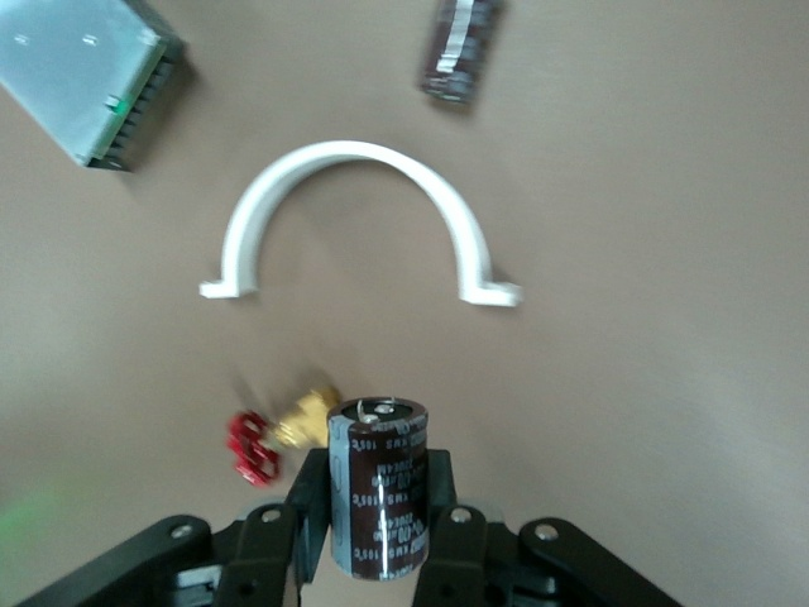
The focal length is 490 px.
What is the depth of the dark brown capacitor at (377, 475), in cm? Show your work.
True size ≈ 5.2 cm
Edge pixels: (377, 397), (379, 579)
Size in the image = √((379 - 377)² + (579 - 397)²) = 182 px
Depth = focal length × true size / size in the image = 490 × 5.2 / 182 = 14.0 cm
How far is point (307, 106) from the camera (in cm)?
30.1
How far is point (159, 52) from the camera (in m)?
0.287
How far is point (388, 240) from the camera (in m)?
0.303
